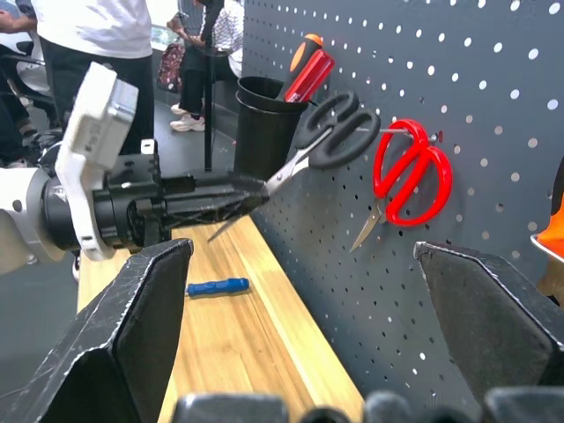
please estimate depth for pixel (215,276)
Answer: About 0.522 m.
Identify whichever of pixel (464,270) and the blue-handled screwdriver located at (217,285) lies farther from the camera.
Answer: I'd go with the blue-handled screwdriver located at (217,285).
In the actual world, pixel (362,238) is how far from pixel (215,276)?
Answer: Just about 0.246 m.
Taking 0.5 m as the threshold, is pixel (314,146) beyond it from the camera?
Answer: No.
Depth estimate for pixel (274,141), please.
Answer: Close to 0.396 m.
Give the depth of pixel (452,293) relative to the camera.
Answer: It's 0.087 m away.
